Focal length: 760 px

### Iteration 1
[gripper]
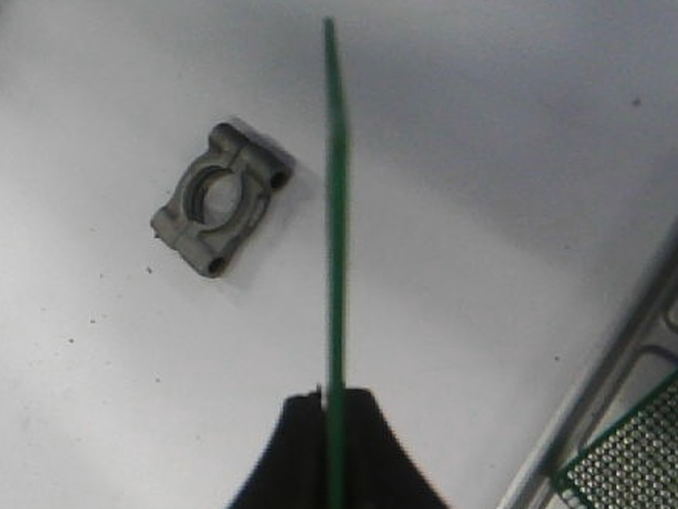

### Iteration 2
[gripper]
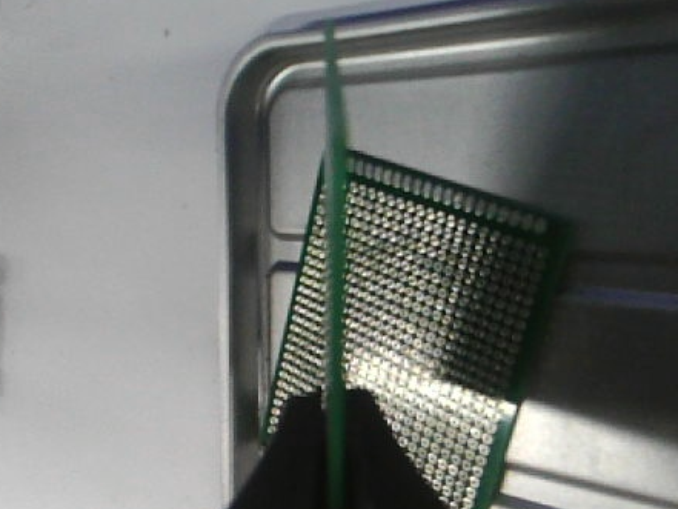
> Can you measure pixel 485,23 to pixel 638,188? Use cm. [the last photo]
About 4.2 cm
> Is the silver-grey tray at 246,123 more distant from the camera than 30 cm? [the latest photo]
No
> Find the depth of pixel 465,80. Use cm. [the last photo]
About 15.3 cm
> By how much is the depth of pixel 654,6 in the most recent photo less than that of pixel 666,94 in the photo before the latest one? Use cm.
9.6 cm
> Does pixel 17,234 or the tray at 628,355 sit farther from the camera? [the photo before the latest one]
Pixel 17,234
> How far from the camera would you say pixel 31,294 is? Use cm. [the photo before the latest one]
About 34.8 cm
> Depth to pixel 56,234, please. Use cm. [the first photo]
About 34.8 cm
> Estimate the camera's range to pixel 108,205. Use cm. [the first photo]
About 33.5 cm
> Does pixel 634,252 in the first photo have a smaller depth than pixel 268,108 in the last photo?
No
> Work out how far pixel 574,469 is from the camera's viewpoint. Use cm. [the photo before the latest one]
About 21.3 cm
